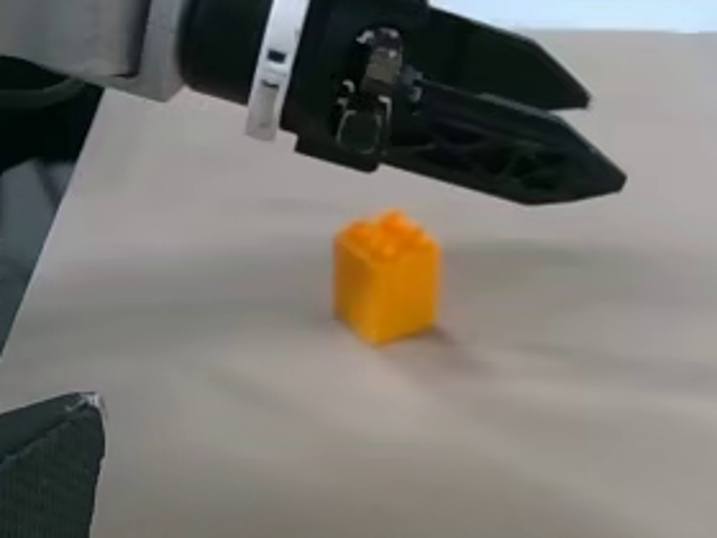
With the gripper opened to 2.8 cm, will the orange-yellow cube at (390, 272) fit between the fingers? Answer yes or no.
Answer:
No
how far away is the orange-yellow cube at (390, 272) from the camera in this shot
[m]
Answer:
It's about 0.359 m away.
